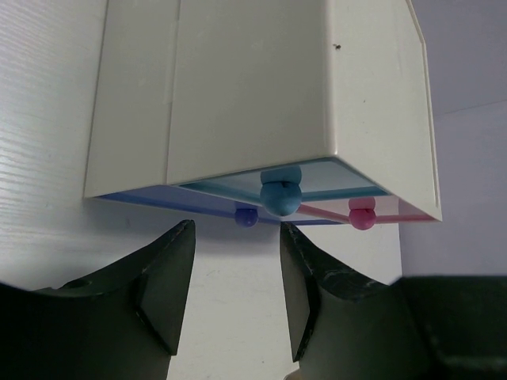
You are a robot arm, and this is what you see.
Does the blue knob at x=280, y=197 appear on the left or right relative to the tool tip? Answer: Easy: right.
